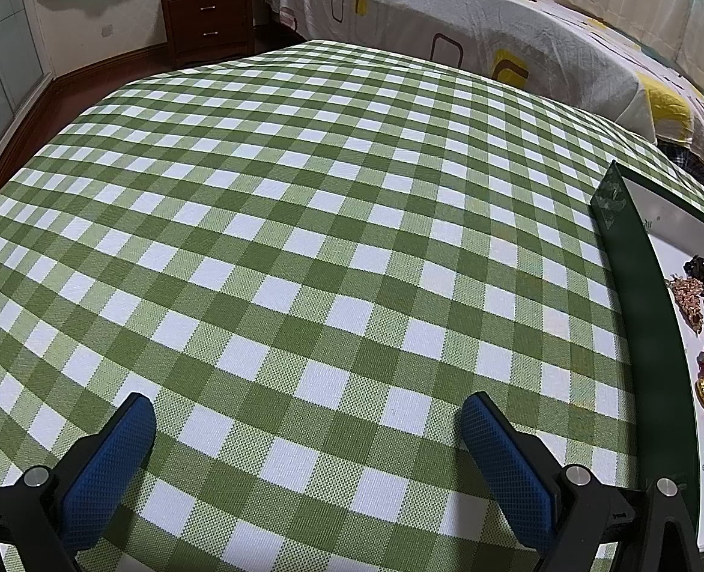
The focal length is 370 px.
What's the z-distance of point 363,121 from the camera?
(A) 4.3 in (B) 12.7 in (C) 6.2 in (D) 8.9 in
(D)
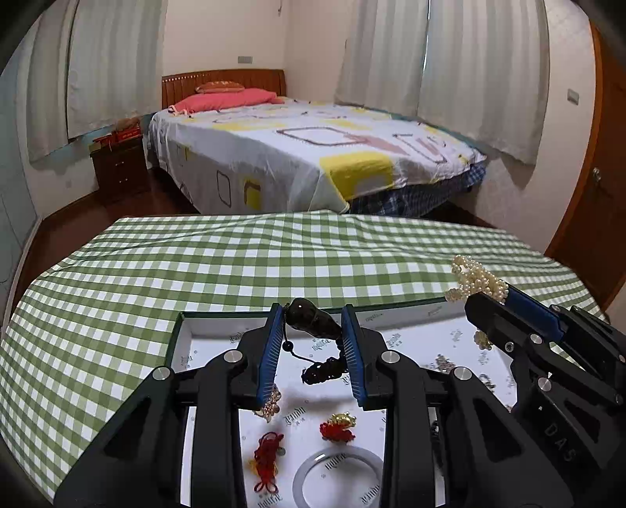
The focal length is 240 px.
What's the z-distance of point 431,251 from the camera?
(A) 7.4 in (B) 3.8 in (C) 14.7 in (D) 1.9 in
(C)
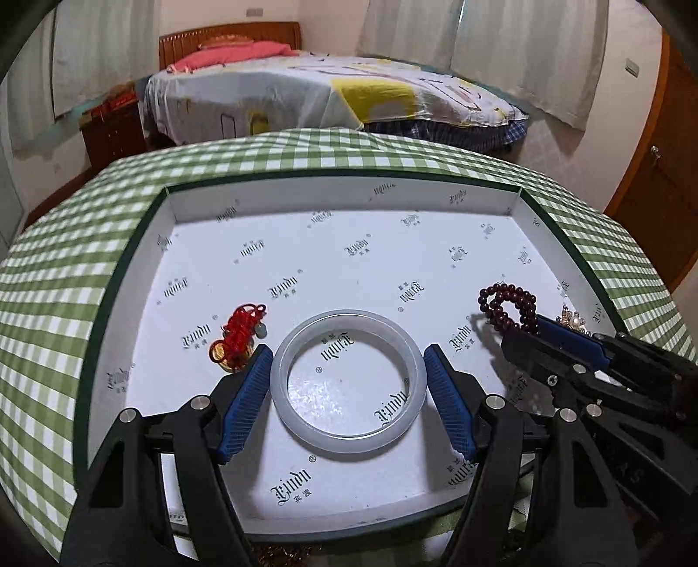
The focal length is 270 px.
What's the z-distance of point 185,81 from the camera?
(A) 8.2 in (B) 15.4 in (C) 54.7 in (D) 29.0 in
(D)
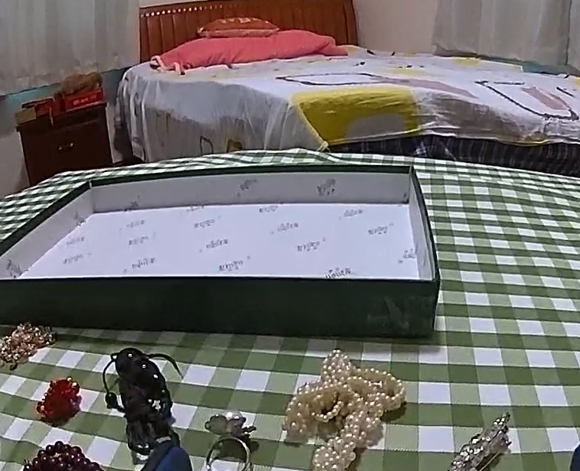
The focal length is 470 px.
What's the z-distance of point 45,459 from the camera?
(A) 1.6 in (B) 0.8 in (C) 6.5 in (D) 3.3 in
(C)
